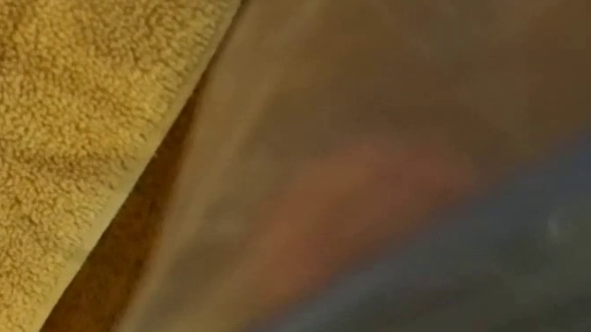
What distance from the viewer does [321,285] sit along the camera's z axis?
201 millimetres

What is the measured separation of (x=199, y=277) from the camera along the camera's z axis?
21.3cm

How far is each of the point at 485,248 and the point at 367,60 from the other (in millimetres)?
64

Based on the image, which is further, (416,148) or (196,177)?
(196,177)

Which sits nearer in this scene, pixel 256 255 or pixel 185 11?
pixel 185 11

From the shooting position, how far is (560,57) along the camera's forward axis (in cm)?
14.7

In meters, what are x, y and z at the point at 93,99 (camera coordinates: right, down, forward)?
(-0.053, -0.018, 0.182)

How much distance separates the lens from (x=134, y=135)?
0.187 meters

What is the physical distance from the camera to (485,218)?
0.570 feet

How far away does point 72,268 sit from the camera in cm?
22.2

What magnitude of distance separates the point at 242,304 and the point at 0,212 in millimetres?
79

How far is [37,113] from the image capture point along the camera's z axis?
18.7 cm

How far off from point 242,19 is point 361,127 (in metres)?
0.041

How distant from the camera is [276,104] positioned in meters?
0.173

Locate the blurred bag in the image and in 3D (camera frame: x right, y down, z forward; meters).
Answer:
(374, 39), at (0.019, -0.031, 0.155)

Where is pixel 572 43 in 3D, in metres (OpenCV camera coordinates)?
(0.065, -0.029, 0.145)
